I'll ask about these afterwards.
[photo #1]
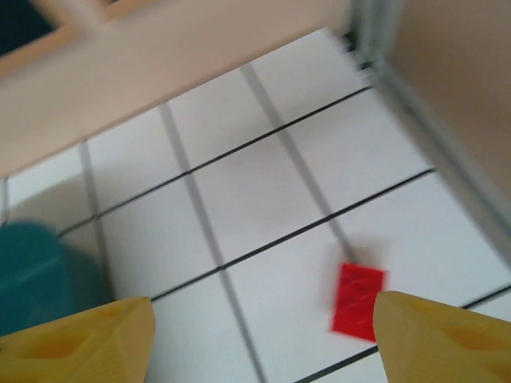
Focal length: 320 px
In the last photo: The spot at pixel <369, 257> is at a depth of 244 mm.
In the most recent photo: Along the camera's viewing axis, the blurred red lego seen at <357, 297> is 218 mm out.
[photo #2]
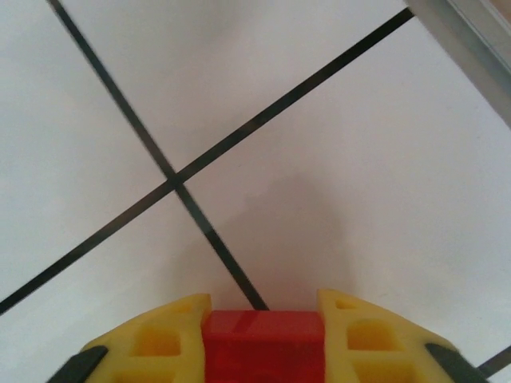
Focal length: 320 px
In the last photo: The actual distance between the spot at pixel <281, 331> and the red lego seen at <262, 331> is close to 5 mm.
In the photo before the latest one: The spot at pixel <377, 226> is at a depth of 252 mm.
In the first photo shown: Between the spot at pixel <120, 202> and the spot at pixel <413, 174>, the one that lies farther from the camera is the spot at pixel <120, 202>.
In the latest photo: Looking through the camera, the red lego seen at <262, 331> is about 75 mm away.
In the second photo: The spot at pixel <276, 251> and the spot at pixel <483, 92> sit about 81 mm from each other.
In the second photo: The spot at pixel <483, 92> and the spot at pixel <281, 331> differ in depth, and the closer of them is the spot at pixel <281, 331>.
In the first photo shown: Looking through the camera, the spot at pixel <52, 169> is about 342 mm away.
